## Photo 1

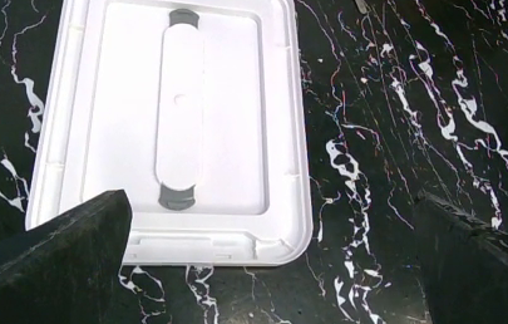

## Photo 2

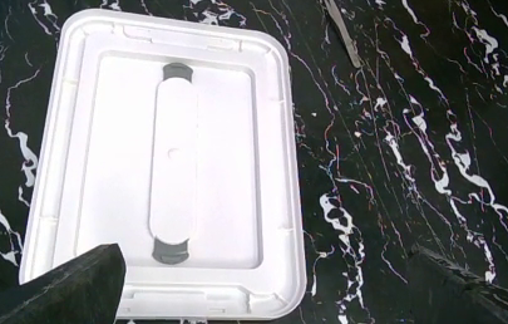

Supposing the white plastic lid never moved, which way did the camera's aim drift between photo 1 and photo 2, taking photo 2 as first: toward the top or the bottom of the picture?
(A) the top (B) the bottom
(B) the bottom
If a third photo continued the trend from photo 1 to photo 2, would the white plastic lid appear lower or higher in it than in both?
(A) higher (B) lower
(B) lower
